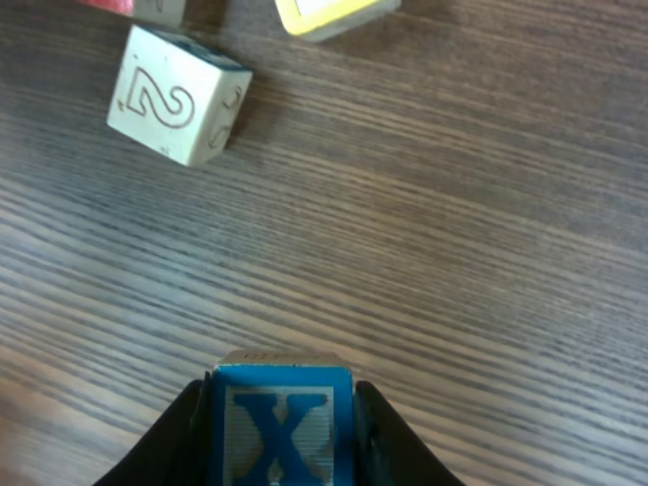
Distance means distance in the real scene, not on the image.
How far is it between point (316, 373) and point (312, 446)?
1.4cm

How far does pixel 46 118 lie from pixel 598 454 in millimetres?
249

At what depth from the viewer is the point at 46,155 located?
0.166m

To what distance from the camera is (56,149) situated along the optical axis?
16.4 centimetres

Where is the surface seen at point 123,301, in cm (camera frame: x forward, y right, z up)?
(18.6, -8.9, -2.6)

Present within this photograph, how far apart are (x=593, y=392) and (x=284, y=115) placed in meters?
0.148

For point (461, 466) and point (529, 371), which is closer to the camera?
point (529, 371)

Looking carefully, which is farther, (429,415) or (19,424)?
(19,424)

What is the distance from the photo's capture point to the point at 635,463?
0.574 ft

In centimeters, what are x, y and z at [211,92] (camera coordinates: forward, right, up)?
(11.8, -3.1, 4.2)

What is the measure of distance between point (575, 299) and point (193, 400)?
0.133 meters

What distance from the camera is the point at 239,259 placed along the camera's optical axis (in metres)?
0.169

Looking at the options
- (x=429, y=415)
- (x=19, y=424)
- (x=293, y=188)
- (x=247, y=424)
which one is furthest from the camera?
(x=19, y=424)

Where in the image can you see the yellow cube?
(328, 14)

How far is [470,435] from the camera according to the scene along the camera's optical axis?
0.182m

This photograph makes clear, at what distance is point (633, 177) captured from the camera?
139 mm

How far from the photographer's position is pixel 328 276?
16.6 centimetres

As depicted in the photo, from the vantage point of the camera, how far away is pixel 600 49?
0.128m
